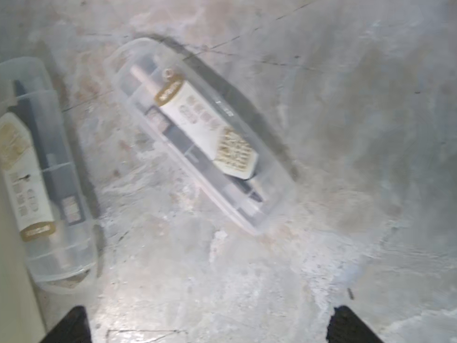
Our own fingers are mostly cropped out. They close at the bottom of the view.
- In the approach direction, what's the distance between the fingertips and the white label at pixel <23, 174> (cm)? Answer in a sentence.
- The axial distance from the jaws to the white label at pixel <23, 174> is 9.9 centimeters.
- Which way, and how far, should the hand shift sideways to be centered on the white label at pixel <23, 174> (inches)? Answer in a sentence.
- Measured sideways from the fingers, the position of the white label at pixel <23, 174> is 4.3 inches left.
